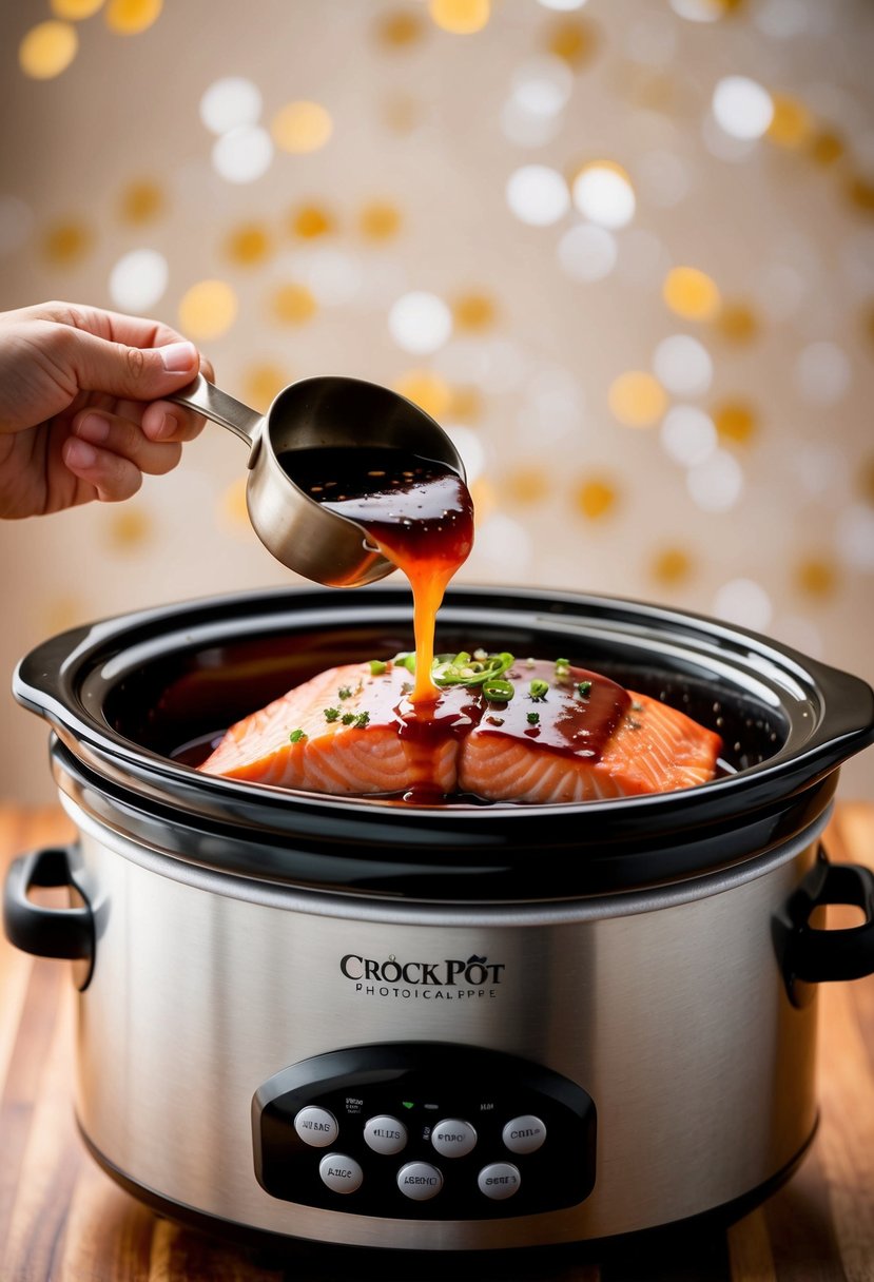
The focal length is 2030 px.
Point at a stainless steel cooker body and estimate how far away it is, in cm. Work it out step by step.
Pixel: (524, 995)
Endpoints: (78, 1021), (812, 1056)
Size in pixels = √((812 − 78)² + (1056 − 1021)²) = 735 px
True size ≈ 28.9 cm
Distance = focal length × true size ÷ size in pixels = 2030 × 28.9 ÷ 735 = 79.8 cm
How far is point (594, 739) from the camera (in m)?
0.913
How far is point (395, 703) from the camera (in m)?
0.936
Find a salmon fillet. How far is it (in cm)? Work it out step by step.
Pixel: (468, 737)
Endpoints: (226, 737), (718, 741)
Size in pixels = √((718 − 226)² + (741 − 737)²) = 492 px
True size ≈ 22.4 cm
Distance = focal length × true size ÷ size in pixels = 2030 × 22.4 ÷ 492 = 92.4 cm
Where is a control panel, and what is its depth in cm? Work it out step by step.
Pixel: (424, 1132)
Endpoints: (253, 1127), (594, 1140)
Size in pixels = √((594 − 253)² + (1140 − 1127)²) = 341 px
True size ≈ 13.1 cm
Distance = focal length × true size ÷ size in pixels = 2030 × 13.1 ÷ 341 = 78.0 cm
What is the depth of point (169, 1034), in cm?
81.7
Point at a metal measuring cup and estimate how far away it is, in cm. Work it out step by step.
Pixel: (319, 428)
Endpoints: (201, 374), (388, 571)
Size in pixels = √((388 − 201)² + (571 − 374)²) = 272 px
True size ≈ 12.2 cm
Distance = focal length × true size ÷ size in pixels = 2030 × 12.2 ÷ 272 = 91.1 cm
